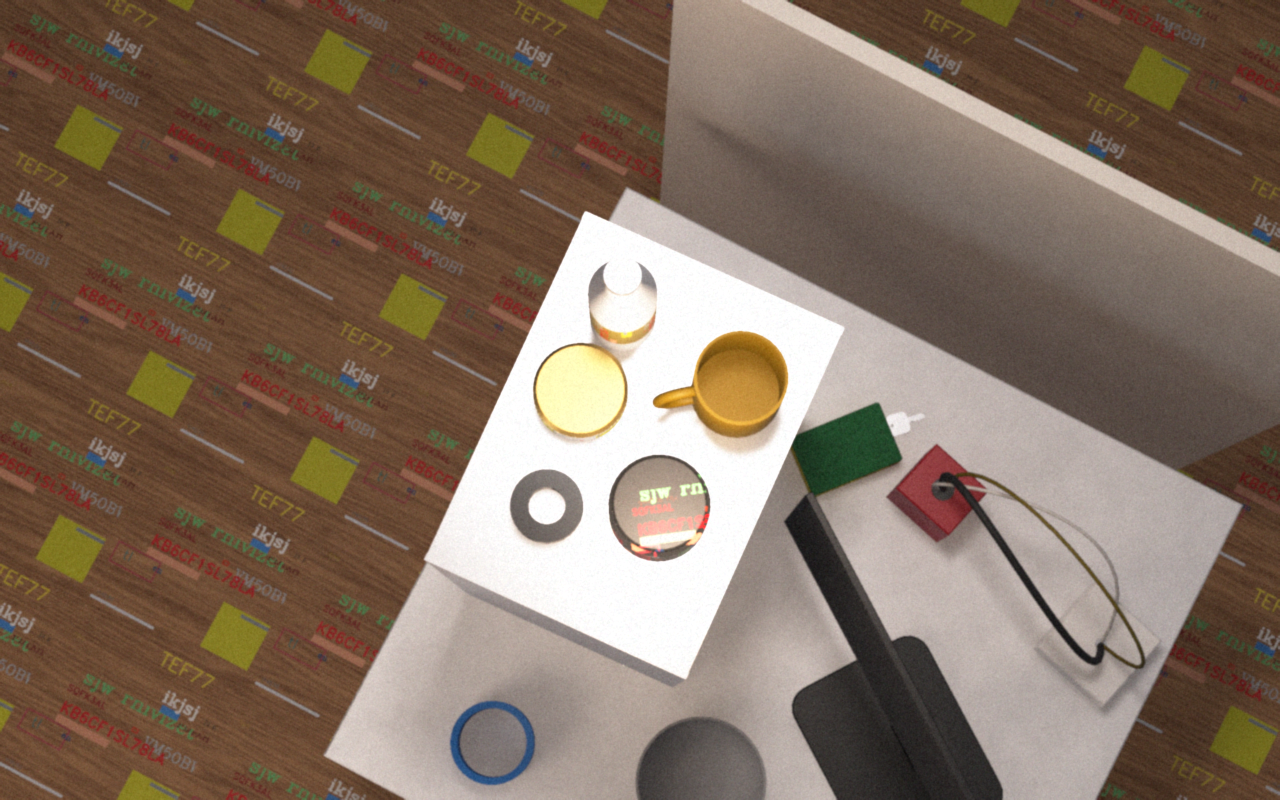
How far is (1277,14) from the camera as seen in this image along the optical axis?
397.9cm

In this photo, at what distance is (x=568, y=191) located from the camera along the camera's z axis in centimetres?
394.2

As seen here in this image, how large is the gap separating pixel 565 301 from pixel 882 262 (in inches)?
41.87

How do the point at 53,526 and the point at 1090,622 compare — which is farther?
the point at 53,526

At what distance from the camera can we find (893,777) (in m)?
3.01

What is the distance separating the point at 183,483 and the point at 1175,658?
144.4 cm

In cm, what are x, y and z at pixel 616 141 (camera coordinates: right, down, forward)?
(-3.4, -37.8, 395.1)

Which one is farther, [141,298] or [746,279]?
[141,298]

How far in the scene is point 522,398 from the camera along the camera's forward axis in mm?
2410

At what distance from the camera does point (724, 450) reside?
2406 mm

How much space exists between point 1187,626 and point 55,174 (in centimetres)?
176.2

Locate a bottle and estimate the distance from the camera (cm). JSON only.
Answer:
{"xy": [622, 303], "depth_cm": 223.6}

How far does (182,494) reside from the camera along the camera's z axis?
388.7 cm

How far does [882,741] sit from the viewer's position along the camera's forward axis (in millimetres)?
3013

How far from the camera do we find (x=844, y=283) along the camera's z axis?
144.38 inches

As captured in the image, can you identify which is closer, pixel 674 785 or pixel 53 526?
pixel 674 785

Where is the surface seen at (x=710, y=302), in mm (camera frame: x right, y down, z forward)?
(63, -87, 2421)

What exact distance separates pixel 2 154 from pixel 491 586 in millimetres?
1823

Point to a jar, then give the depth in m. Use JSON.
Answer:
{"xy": [659, 507], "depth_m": 2.295}
